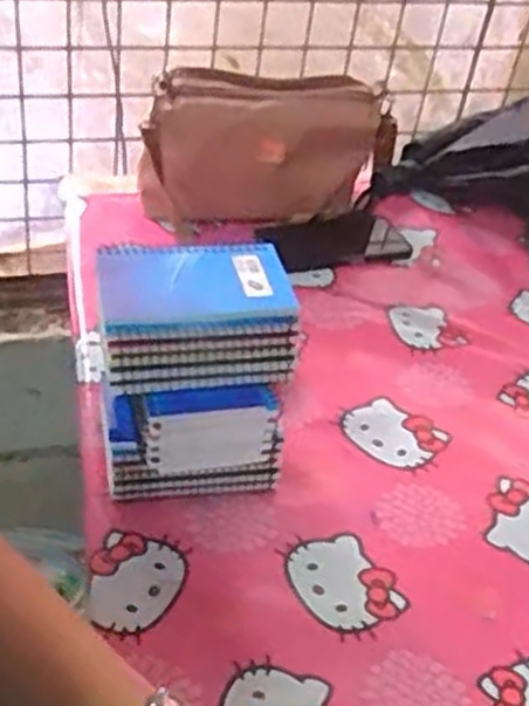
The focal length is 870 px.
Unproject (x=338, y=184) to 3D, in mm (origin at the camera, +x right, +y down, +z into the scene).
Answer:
(80, -184, 956)

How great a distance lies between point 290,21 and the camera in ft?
3.28

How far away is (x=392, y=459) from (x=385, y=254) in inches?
12.96

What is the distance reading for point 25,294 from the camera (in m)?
1.13

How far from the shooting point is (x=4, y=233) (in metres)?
1.07

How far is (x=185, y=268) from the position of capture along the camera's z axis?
2.010 ft

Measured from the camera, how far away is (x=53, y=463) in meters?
1.22

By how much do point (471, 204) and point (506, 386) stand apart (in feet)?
0.98

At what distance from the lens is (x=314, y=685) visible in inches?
22.07

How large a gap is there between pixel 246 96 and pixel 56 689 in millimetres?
649

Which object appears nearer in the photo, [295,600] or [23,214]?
[295,600]

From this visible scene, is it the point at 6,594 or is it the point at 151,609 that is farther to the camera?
the point at 151,609

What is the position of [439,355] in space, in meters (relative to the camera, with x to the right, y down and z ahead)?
(0.166, 0.002, 0.847)

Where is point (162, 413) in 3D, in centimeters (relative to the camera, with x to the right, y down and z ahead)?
(-6.9, 4.1, 58.0)

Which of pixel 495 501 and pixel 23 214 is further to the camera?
pixel 23 214

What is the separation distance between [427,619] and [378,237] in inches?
20.48

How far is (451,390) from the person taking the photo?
0.81 m

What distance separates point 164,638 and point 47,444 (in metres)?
0.69

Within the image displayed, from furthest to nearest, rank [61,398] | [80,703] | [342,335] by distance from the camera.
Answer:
[61,398] → [342,335] → [80,703]

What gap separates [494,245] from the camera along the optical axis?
101.5 cm

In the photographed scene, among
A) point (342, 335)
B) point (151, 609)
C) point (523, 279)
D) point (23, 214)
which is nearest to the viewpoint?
point (151, 609)

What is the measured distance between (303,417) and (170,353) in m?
0.21

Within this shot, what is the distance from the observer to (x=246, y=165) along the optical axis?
0.93m
